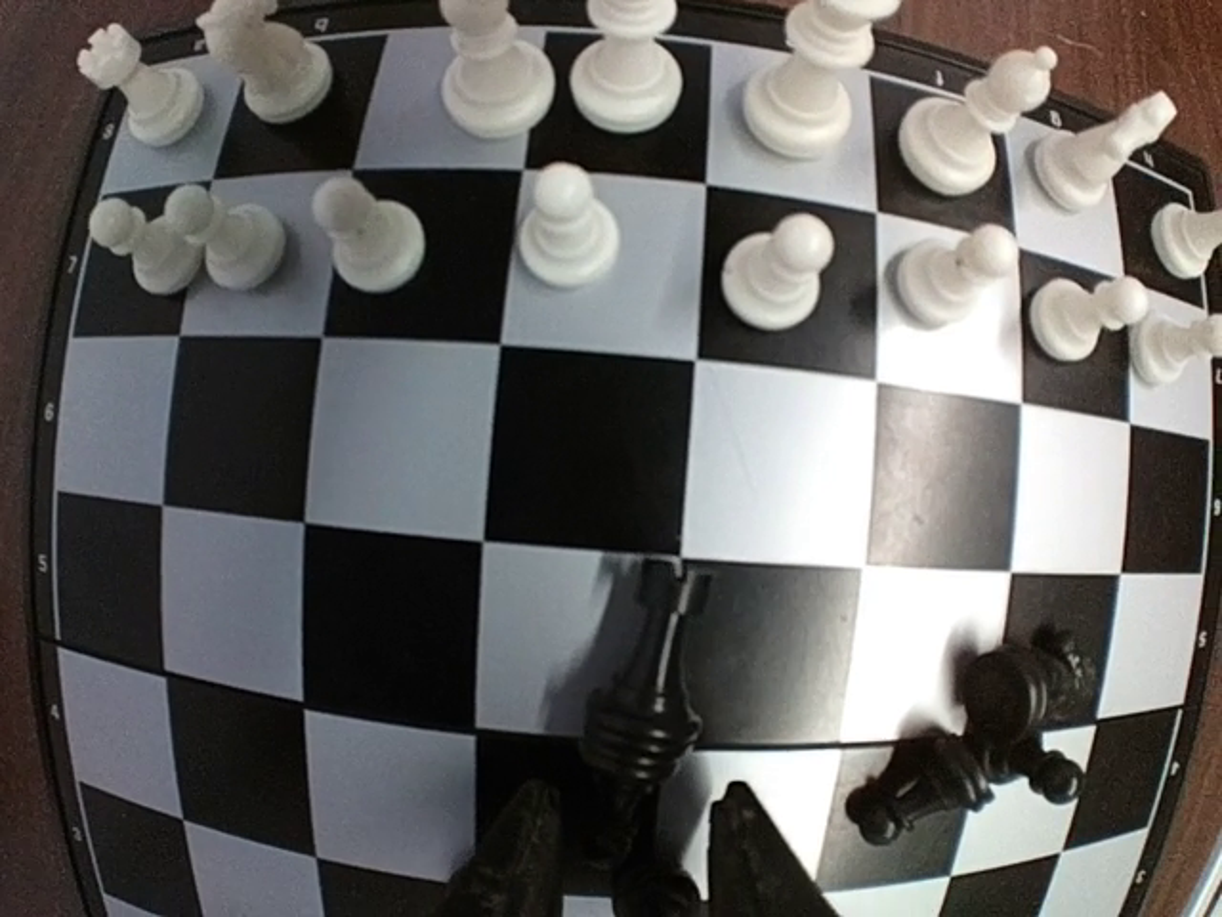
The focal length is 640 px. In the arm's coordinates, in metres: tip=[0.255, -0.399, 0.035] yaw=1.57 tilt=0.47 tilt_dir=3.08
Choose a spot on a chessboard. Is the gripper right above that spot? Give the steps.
Chessboard: at (346, 524)
Where the gripper would land: (636, 811)
Gap right in the picture ≈ -0.048 m
Gap up in the picture ≈ 0.045 m
Picture right, in the arm's axes = (cos(yaw), sin(yaw)) = (cos(1.57), sin(1.57)) = (0.001, 1.000)
Picture up, in the arm's axes = (-sin(yaw), cos(yaw)) = (-1.000, 0.001)
Move = gap right · picture right + gap up · picture up = -0.048 · (0.001, 1.000) + 0.045 · (-1.000, 0.001) = (-0.045, -0.048) m
Goal = tip + move = (0.255, -0.399) + (-0.045, -0.048) = (0.210, -0.447) m
Distance to move = √((-0.045)² + (-0.048)²) = 0.066 m
Lined up (within 0.02 m)? 0.066 ≥ 0.02, so no
